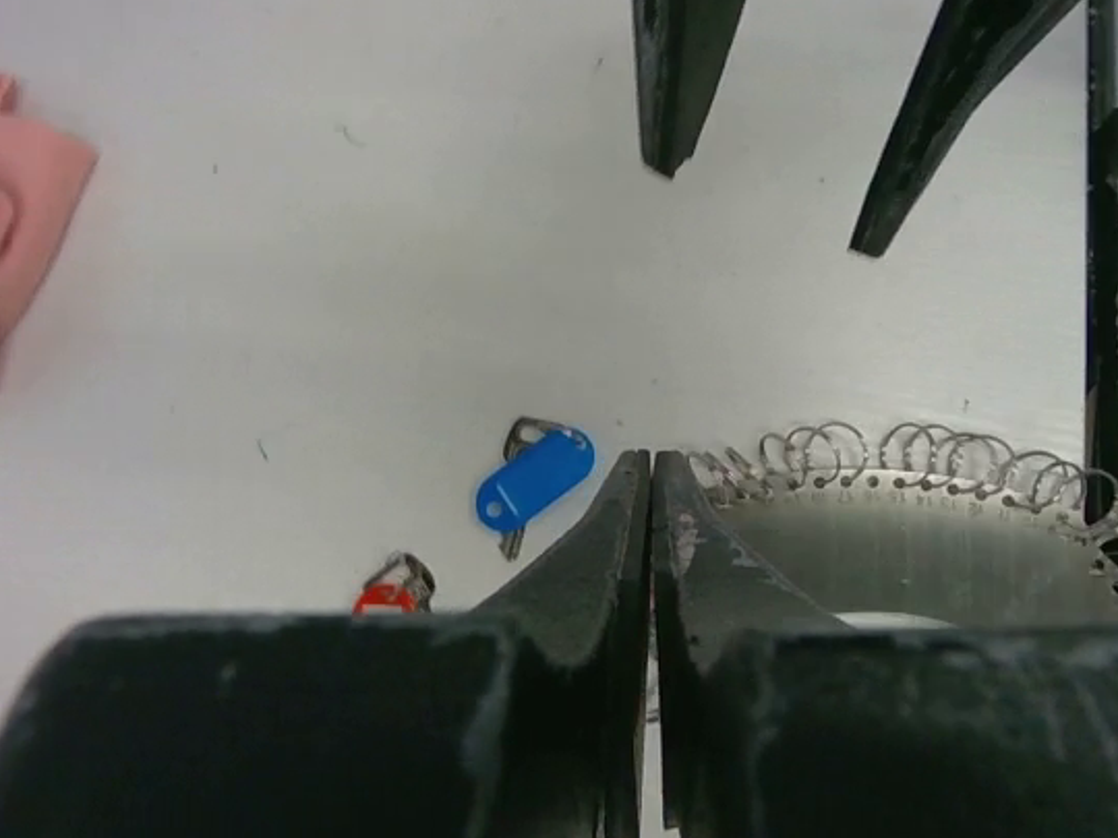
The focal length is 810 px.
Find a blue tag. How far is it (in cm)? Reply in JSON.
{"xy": [555, 462], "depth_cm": 29.3}
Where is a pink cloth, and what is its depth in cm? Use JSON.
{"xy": [40, 166], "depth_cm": 31.9}
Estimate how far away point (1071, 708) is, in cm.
3.1
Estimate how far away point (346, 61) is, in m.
0.350
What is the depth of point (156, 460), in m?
0.304
